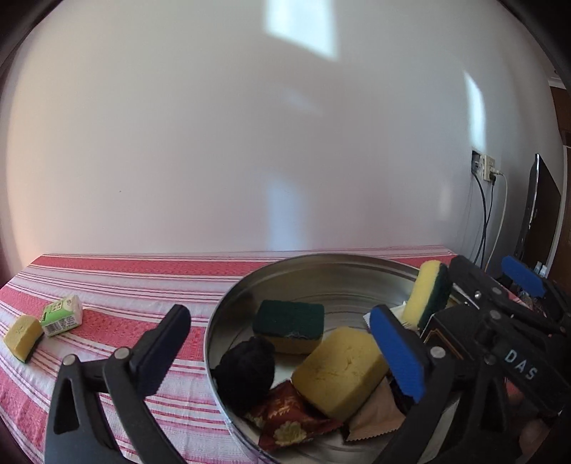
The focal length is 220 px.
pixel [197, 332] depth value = 21.3 cm.
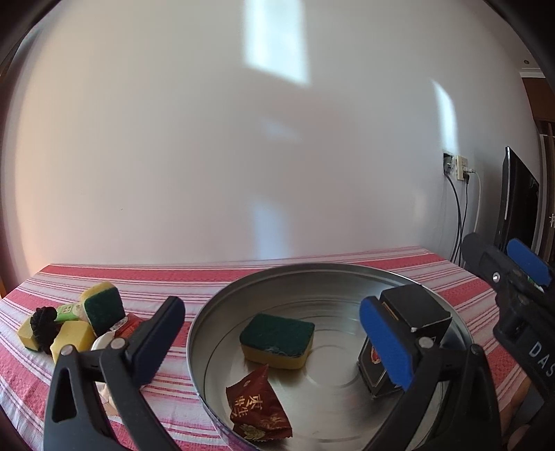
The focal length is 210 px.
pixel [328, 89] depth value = 36.6 cm.
